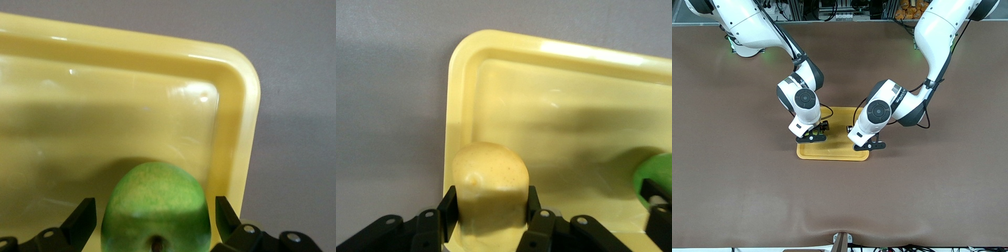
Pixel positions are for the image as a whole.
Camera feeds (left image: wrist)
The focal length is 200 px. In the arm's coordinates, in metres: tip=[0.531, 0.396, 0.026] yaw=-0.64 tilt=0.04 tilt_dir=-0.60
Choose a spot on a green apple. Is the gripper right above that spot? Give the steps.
Green apple: at (156, 194)
Spot straight below the gripper: (156, 200)
Gap right in the image ≈ 0.001 m
Gap up in the image ≈ 0.021 m
Image right, in the arm's axes = (cos(yaw), sin(yaw)) = (cos(-0.64), sin(-0.64)) = (0.802, -0.597)
Image up, in the arm's axes = (-sin(yaw), cos(yaw)) = (0.597, 0.802)
Move = gap right * image right + gap up * image up = 0.001 * (0.802, -0.597) + 0.021 * (0.597, 0.802) = (0.013, 0.016) m
Goal = tip + move = (0.531, 0.396) + (0.013, 0.016) = (0.544, 0.412) m
Length of the move = sqrt(0.013^2 + 0.016^2) = 0.021 m
Lined up (within 0.02 m)? 0.021 >= 0.02, so no
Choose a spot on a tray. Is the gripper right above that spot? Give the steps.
Tray: at (105, 105)
Spot straight below the gripper: (156, 200)
Gap right in the image ≈ -0.042 m
Gap up in the image ≈ 0.077 m
Image right, in the arm's axes = (cos(yaw), sin(yaw)) = (cos(-0.64), sin(-0.64)) = (0.802, -0.597)
Image up, in the arm's axes = (-sin(yaw), cos(yaw)) = (0.597, 0.802)
Move = gap right * image right + gap up * image up = -0.042 * (0.802, -0.597) + 0.077 * (0.597, 0.802) = (0.012, 0.087) m
Goal = tip + move = (0.531, 0.396) + (0.012, 0.087) = (0.543, 0.483) m
Length of the move = sqrt(0.012^2 + 0.087^2) = 0.088 m
Lined up (within 0.02 m)? 0.088 >= 0.02, so no
